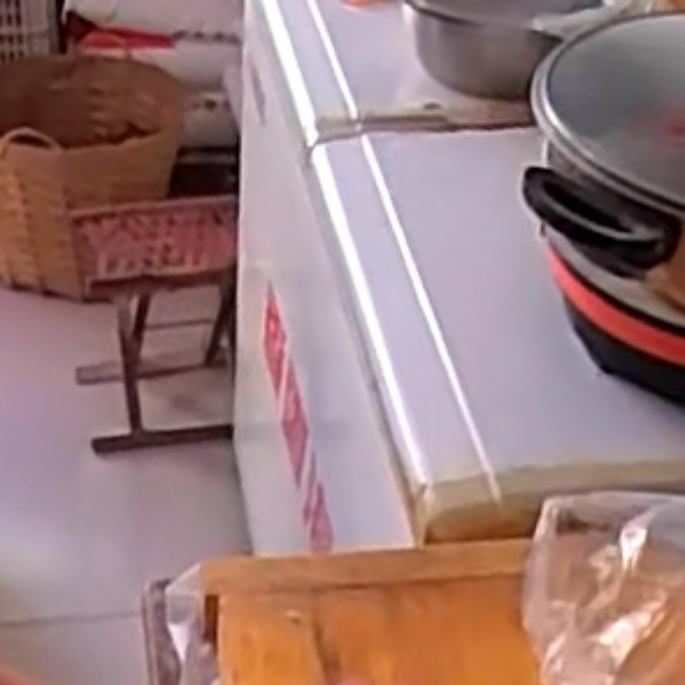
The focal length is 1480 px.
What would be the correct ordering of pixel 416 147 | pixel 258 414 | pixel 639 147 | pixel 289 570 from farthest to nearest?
1. pixel 258 414
2. pixel 416 147
3. pixel 639 147
4. pixel 289 570

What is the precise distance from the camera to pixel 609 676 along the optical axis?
0.808 m

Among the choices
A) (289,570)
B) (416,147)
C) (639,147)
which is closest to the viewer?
(289,570)

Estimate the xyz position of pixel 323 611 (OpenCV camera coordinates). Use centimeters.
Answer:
(-1.2, 15.7, 87.5)

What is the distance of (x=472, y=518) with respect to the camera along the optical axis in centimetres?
95.4

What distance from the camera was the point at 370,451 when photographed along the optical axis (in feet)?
7.013

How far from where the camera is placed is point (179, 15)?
258.0 centimetres

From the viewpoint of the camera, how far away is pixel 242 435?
2226 millimetres

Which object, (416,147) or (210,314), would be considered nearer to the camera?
(416,147)

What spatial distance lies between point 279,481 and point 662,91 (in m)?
1.307

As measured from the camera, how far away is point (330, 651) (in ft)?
2.827

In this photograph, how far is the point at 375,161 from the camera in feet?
4.288

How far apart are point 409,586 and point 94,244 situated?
4.285 feet

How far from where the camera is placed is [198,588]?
0.914m

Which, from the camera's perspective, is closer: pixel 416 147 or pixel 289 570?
pixel 289 570

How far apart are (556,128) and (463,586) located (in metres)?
0.308

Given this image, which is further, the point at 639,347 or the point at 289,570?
the point at 639,347

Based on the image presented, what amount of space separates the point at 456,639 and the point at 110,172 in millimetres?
1712

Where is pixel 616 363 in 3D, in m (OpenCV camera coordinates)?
(0.188, 0.014, 1.040)

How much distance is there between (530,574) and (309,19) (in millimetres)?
824

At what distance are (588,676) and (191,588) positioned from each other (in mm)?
247

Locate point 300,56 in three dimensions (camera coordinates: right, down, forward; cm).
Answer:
(-4.3, -29.2, 150.2)

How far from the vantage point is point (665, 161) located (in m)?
0.993
